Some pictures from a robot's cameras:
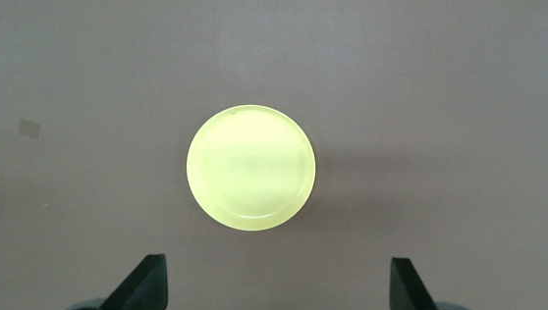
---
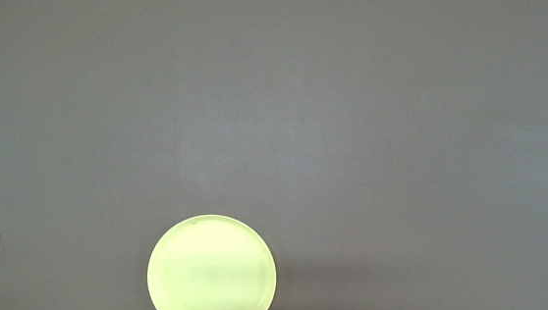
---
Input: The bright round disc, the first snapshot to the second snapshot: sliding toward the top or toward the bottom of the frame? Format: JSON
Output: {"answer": "toward the bottom"}
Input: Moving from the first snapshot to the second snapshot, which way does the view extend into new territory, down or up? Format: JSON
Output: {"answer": "up"}
